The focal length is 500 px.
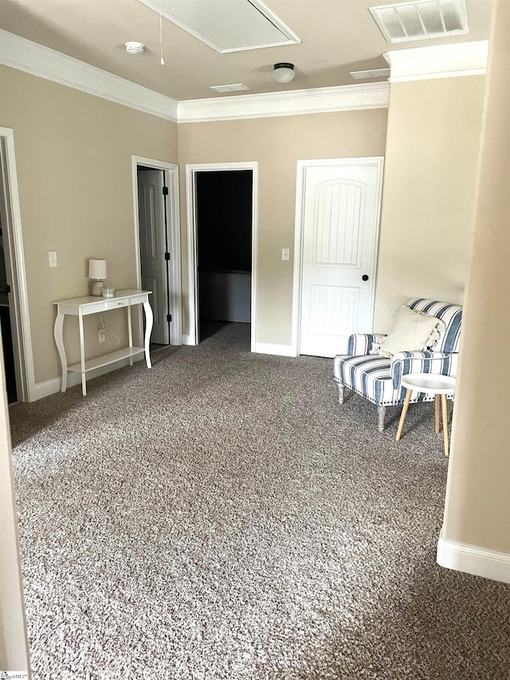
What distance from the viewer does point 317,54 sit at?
3.85 metres

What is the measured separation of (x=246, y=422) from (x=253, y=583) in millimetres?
1673

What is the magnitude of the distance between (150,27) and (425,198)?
95.7 inches

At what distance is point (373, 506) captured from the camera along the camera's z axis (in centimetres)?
264

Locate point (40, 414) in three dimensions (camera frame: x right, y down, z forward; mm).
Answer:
(-1626, 567, 3775)

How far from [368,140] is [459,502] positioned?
383 cm

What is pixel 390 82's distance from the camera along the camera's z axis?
164 inches

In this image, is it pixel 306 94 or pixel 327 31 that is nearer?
pixel 327 31

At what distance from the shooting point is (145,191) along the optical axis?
574 cm

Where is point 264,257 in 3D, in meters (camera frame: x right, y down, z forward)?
(0.11, -0.91, 5.51)

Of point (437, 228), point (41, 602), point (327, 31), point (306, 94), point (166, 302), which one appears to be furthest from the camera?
point (166, 302)

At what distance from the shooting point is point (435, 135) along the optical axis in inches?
157

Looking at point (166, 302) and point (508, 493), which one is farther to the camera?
point (166, 302)

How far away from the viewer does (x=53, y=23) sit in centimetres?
330

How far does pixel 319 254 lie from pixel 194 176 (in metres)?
1.72

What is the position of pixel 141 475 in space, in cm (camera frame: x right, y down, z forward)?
(-67, 79, 293)

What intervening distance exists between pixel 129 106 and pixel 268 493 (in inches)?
156

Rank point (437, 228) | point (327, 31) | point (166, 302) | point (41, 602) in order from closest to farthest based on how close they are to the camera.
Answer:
point (41, 602), point (327, 31), point (437, 228), point (166, 302)

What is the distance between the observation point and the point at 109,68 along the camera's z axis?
4262 millimetres

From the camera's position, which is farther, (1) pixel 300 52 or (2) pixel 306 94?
(2) pixel 306 94

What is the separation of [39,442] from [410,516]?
2368 mm

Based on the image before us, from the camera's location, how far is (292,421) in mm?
3730

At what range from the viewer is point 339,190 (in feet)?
16.8
